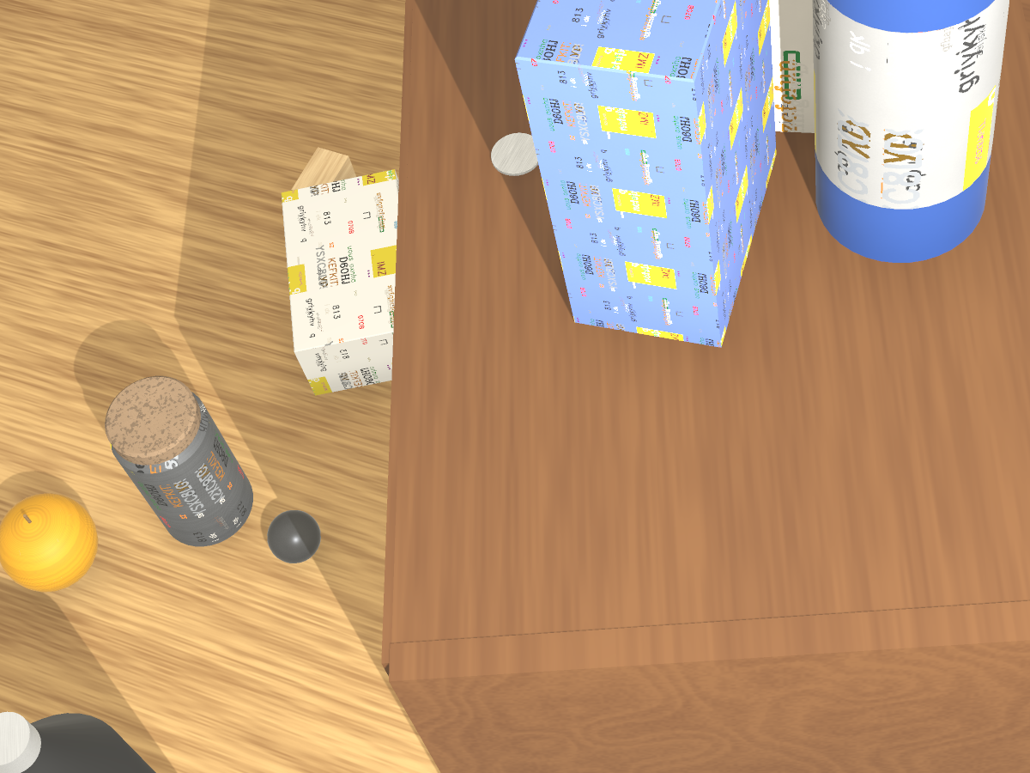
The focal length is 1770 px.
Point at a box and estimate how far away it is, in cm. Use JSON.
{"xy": [651, 154], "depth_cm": 67.4}
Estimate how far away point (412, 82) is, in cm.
88.9
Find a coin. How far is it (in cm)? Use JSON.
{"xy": [514, 155], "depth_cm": 85.2}
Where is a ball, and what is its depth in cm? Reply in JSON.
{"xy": [293, 536], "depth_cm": 130.0}
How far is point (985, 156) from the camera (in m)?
0.753
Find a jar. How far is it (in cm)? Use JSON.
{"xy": [178, 460], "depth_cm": 124.5}
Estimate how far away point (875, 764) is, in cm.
81.1
